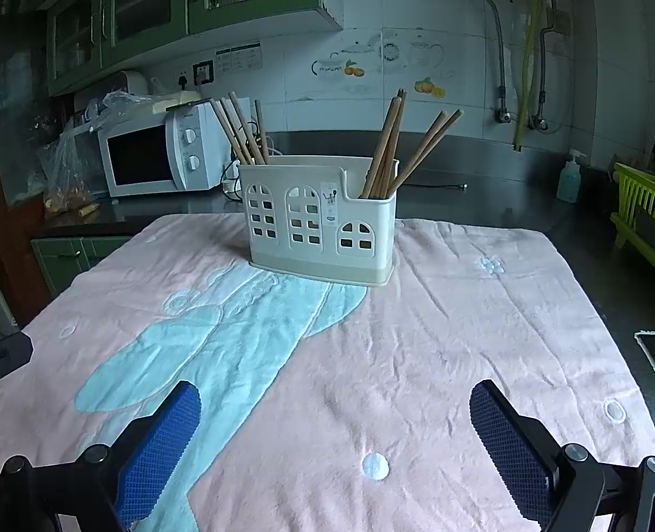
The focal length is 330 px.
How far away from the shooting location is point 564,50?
2.324 feet

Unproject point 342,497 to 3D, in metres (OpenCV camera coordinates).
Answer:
(0.009, 0.150, 0.180)

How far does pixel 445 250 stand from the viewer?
0.48 meters

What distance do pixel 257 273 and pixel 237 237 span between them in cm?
13.7

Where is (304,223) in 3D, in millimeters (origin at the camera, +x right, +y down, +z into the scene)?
(-27, -50, 393)

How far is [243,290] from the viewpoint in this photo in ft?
1.34

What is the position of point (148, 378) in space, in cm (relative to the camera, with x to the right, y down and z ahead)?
(-17.4, 10.5, 27.7)

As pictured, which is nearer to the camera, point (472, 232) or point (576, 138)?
point (472, 232)

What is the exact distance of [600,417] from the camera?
19.8 centimetres

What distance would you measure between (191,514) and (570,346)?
37.9cm

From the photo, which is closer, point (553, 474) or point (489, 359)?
point (553, 474)

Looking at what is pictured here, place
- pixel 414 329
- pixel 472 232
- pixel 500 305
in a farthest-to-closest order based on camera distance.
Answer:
1. pixel 472 232
2. pixel 500 305
3. pixel 414 329

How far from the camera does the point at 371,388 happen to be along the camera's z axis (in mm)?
264

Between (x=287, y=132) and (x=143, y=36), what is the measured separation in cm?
60.1

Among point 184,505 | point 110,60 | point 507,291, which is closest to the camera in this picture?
point 184,505

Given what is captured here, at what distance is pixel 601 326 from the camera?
30.4cm

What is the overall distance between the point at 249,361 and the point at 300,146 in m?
0.94

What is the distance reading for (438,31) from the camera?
82.3 centimetres

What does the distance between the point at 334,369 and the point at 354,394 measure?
3.5 centimetres

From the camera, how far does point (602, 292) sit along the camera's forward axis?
37.9cm

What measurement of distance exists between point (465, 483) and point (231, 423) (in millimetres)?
183

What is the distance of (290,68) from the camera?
98.2 centimetres

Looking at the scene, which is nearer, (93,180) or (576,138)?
(576,138)
